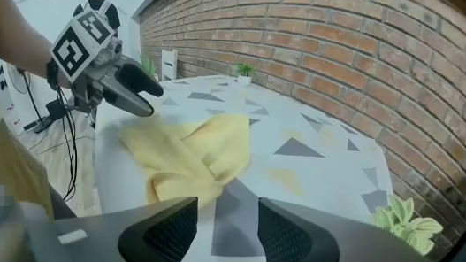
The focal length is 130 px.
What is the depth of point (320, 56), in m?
0.366
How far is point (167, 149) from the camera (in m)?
0.199
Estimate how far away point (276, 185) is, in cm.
17.1
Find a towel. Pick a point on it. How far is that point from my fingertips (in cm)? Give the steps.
Where the fingertips would meet: at (218, 195), depth ~ 10.7 cm
Towel: at (191, 150), depth ~ 20.7 cm
Forward = object depth - fingertip depth = 20.7 - 10.7 = 10.0 cm
Right of the fingertips ~ -5.0 cm
Down from the fingertips ~ -2.6 cm
Straight-line distance = sqrt(forward**2 + right**2 + down**2) = sqrt(10.0**2 + (-5.0)**2 + (-2.6)**2) = 11.5 cm
